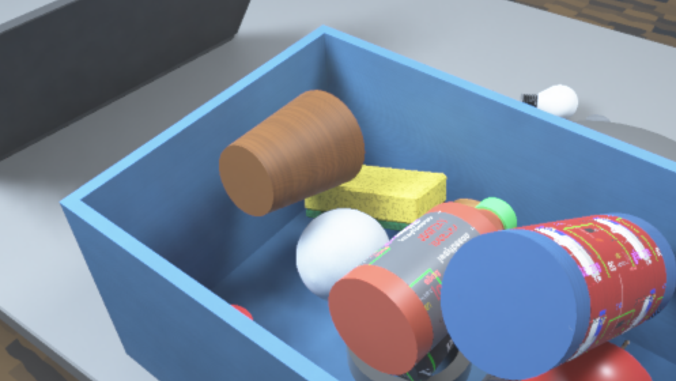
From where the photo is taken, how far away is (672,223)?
0.465 meters

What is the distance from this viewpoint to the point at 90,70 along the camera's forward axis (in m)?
0.709

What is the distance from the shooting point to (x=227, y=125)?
53.0 cm

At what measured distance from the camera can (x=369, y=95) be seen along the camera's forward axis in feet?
1.921

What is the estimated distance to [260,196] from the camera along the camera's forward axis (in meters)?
0.460

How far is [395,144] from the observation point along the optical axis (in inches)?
23.60

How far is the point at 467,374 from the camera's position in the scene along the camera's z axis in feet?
1.716

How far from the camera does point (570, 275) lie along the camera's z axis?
1.001 feet

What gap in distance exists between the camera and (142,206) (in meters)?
0.493

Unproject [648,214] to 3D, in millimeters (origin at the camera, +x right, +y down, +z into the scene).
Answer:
(204, 16, 473)
